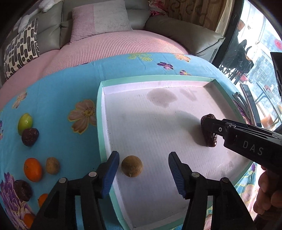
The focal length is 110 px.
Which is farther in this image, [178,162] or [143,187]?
[143,187]

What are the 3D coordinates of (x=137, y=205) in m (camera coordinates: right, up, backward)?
(-0.007, -0.101, -0.108)

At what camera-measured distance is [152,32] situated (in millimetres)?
585

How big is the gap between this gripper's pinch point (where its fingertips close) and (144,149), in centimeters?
1.7

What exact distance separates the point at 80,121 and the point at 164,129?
14.0 cm

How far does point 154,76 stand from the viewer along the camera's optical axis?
19.6 cm

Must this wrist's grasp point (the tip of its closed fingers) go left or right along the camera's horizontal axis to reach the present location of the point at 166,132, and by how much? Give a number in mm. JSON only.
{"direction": "right", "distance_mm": 37}

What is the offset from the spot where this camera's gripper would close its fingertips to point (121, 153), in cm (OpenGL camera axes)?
(-2.9, -0.4, -1.1)

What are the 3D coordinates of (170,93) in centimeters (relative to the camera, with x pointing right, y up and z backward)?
(5.7, 6.4, -21.2)

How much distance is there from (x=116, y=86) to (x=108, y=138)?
0.313 ft

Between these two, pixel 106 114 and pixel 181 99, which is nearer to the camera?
pixel 106 114

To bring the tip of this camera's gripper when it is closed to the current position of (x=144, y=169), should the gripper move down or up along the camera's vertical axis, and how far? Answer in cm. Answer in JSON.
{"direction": "down", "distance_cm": 2.4}

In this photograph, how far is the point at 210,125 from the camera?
0.147 metres

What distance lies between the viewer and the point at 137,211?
4.08 inches

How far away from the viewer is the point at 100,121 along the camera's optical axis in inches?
5.28

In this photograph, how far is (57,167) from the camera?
10.9 centimetres

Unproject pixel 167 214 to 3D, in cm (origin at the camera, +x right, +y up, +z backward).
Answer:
(3.3, -11.9, -10.4)

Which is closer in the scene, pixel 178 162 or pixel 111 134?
pixel 178 162

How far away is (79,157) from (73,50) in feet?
1.578

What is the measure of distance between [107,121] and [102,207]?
0.125 metres

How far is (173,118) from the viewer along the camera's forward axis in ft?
0.592

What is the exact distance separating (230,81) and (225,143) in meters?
0.395

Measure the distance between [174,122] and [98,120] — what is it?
119mm

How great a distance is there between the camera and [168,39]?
1.493ft

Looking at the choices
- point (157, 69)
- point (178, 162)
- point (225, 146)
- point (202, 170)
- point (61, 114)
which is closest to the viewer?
point (178, 162)

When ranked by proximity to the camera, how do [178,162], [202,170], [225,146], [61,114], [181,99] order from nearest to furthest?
[178,162]
[225,146]
[202,170]
[61,114]
[181,99]

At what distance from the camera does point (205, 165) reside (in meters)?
0.144
